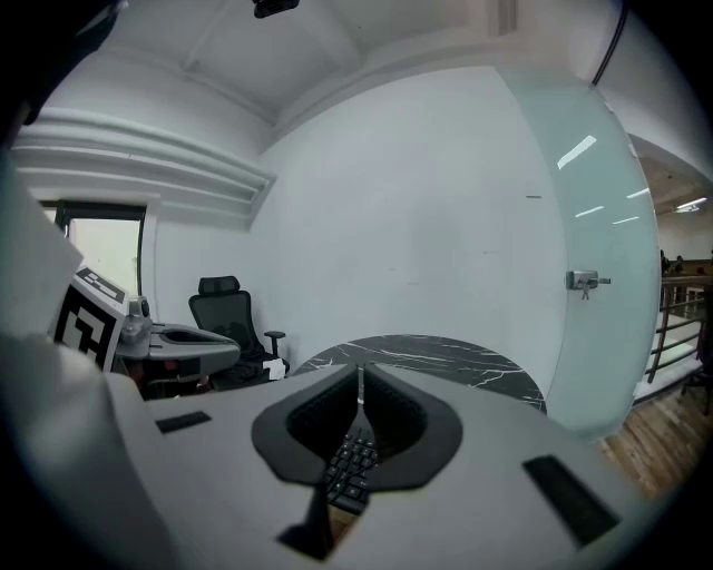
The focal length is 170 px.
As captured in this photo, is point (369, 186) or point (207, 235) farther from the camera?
point (207, 235)

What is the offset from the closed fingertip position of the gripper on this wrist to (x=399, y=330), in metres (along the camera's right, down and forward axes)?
(0.231, 0.212, 0.807)

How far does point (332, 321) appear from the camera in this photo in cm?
113.5

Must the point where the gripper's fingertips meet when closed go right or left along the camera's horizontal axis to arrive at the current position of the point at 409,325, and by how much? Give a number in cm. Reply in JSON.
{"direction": "right", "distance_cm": 28.0}

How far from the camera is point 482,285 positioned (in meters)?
0.706

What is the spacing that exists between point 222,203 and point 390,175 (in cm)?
173.7

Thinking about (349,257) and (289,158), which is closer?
(349,257)

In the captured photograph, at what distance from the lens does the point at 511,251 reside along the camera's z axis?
0.631m

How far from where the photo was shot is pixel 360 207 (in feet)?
3.283

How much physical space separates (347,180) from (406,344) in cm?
106.9

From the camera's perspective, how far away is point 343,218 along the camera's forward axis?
106.1 cm

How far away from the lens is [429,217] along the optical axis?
814mm

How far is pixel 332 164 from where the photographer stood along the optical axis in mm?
1095

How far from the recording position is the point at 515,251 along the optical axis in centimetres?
62.3

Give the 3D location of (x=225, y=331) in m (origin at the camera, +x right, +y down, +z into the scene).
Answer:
(-1.114, 0.402, 1.162)

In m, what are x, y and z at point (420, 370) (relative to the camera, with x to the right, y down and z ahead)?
(0.212, 0.303, 0.529)

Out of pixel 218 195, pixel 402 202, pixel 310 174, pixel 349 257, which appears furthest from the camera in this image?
pixel 218 195

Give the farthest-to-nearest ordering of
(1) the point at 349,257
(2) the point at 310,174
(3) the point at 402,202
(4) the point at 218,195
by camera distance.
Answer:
(4) the point at 218,195 > (2) the point at 310,174 > (1) the point at 349,257 > (3) the point at 402,202

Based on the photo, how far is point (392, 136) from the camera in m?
0.872

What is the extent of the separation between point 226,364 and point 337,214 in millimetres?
1091

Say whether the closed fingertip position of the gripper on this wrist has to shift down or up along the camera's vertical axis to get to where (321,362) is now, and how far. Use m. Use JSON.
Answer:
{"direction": "down", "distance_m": 0.261}

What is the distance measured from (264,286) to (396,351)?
54.65 inches

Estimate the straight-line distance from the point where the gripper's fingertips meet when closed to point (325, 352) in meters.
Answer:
0.671

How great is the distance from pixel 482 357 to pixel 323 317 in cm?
96.9

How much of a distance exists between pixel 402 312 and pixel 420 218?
0.515m

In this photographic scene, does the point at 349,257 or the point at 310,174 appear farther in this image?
the point at 310,174

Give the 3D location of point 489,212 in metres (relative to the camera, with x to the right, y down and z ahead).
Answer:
(0.636, -0.347, 0.669)
